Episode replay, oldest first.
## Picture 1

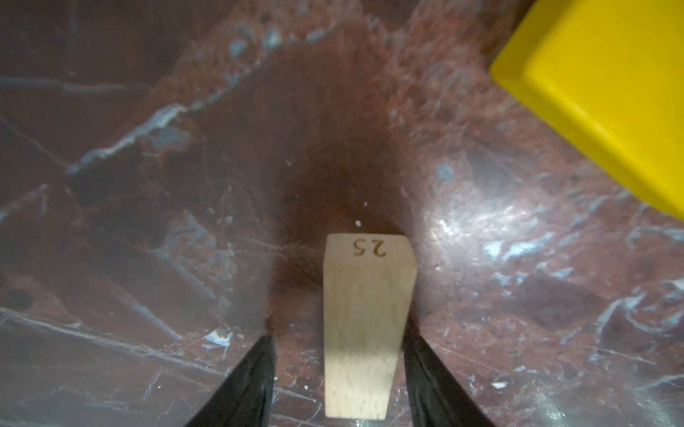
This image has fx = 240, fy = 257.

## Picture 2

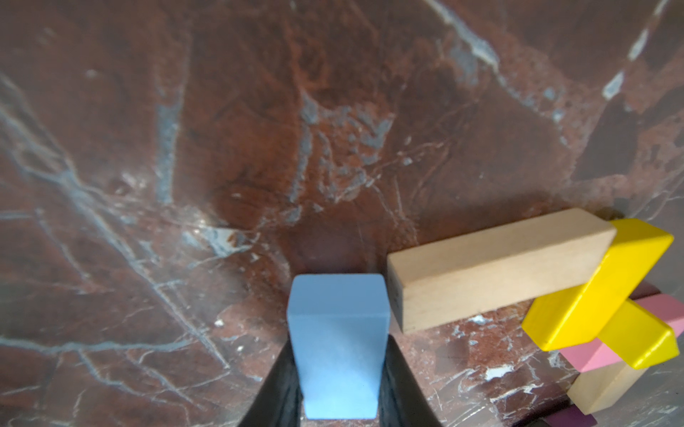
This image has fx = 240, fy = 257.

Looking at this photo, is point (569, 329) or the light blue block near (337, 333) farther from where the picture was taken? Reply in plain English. I'd go with point (569, 329).
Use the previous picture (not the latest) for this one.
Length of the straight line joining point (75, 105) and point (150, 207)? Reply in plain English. About 3cm, straight-line.
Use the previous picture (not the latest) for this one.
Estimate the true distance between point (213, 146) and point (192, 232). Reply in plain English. roughly 3cm
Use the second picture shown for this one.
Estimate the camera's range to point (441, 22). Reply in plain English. The depth is 5cm.
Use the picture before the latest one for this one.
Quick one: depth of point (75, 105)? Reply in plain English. Its depth is about 6cm.
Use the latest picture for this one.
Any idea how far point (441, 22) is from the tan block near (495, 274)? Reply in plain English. Estimated: 7cm.
